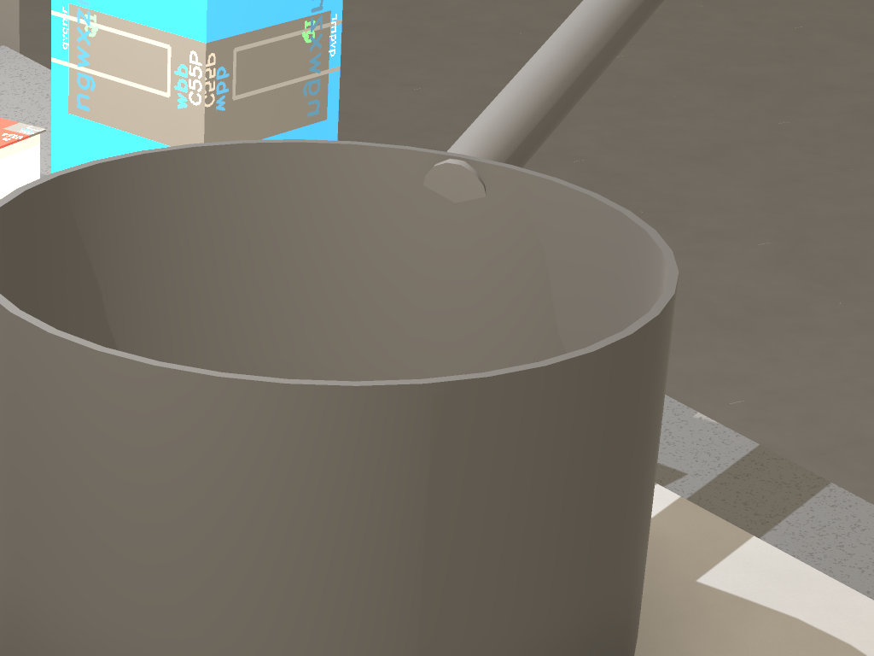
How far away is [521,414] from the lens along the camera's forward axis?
0.745m

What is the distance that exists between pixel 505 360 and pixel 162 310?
0.357ft

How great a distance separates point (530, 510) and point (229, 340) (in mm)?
193

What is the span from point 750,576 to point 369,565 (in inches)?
7.48

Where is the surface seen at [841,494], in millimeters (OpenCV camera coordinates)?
(134, 55, 960)

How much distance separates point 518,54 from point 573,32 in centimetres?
292.8

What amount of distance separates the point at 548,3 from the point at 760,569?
10.775 feet

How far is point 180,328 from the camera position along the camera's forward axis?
36.01 inches

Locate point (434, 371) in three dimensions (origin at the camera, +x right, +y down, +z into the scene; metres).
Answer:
(-0.001, 0.014, 0.926)

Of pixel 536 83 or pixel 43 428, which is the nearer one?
pixel 43 428

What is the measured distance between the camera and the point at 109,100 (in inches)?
38.34

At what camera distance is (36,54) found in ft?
12.397

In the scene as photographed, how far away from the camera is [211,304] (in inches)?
36.09

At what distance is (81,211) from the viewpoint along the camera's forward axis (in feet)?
2.874

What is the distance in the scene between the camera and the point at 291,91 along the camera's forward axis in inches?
38.49

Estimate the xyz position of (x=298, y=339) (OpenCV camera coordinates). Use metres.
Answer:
(-0.044, 0.004, 0.928)

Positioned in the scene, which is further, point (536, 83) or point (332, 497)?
point (536, 83)

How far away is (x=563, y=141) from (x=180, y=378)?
9.289 feet

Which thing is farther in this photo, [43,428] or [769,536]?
[769,536]

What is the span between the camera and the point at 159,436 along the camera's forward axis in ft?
2.420

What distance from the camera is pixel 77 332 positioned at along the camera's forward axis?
34.94 inches
